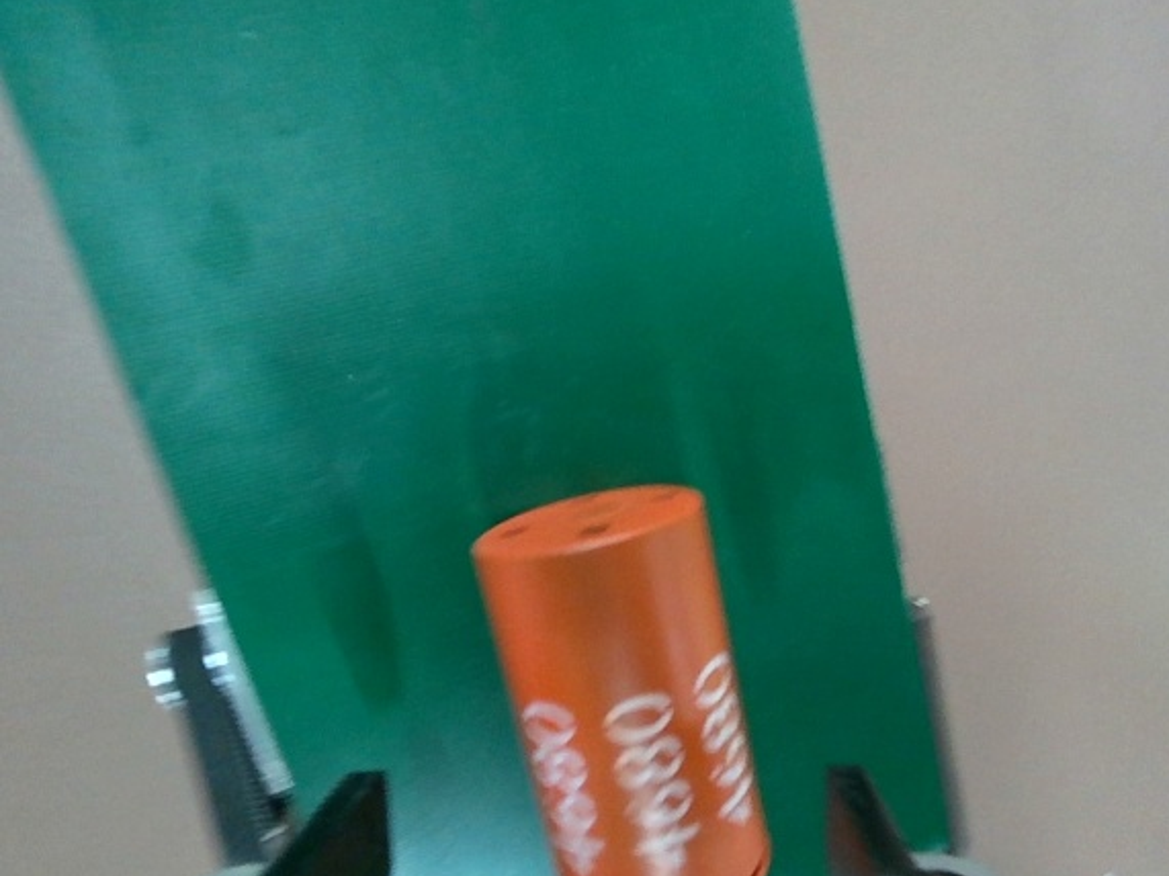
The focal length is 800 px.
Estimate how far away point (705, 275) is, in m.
0.170
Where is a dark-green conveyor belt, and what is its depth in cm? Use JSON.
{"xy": [514, 299], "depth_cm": 16.2}
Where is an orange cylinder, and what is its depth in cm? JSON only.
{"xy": [625, 709], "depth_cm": 14.1}
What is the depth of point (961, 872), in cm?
11.9
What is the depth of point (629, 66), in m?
0.159
